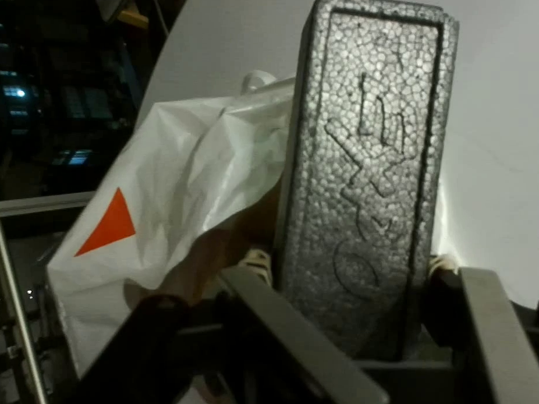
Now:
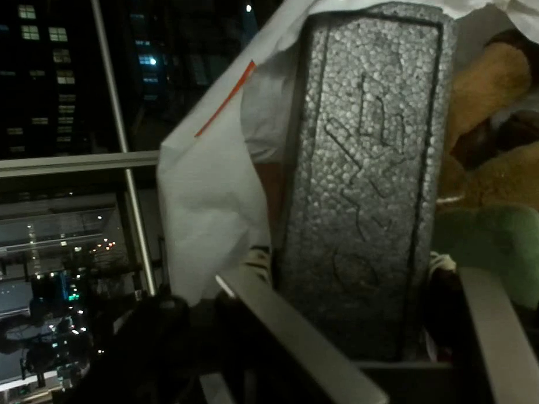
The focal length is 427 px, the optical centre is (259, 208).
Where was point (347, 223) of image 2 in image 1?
moved
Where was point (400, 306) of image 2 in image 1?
moved
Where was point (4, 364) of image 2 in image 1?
out of view
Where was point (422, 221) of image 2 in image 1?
moved
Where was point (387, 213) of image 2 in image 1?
moved
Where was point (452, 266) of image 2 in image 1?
on the gripper
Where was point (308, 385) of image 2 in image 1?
on the gripper
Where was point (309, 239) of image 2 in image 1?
moved
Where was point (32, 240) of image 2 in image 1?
out of view
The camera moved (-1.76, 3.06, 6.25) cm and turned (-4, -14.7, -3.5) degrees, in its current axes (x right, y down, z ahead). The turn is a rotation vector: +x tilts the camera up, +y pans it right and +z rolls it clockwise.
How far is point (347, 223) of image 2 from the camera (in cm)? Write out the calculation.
Match in image 1: it moved, so can't triangulate
Depth: about 13.0 cm
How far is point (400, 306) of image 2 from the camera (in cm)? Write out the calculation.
Match in image 1: it moved, so can't triangulate
Depth: about 13.3 cm
